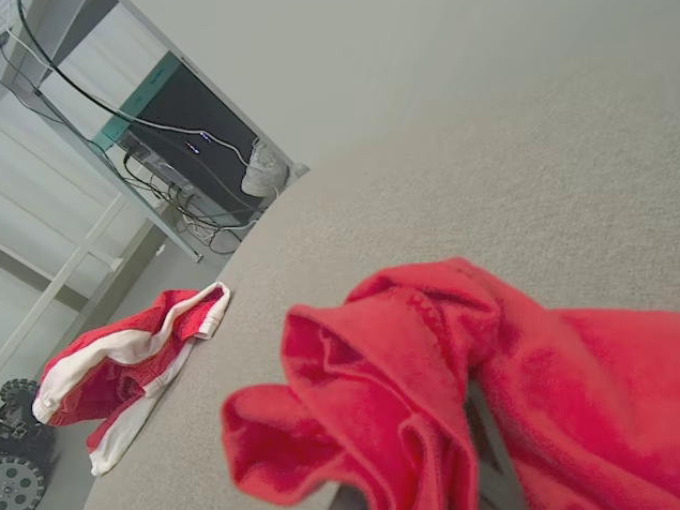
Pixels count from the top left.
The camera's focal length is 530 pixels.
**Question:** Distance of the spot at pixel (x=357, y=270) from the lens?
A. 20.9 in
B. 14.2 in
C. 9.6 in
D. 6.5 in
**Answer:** B.

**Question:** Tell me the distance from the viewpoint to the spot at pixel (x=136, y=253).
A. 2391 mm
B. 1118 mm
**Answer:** A.

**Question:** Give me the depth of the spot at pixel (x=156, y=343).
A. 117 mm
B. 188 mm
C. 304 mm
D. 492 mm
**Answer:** D.

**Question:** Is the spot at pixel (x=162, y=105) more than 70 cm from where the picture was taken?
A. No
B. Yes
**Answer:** B.

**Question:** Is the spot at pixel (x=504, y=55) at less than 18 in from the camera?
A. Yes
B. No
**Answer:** B.

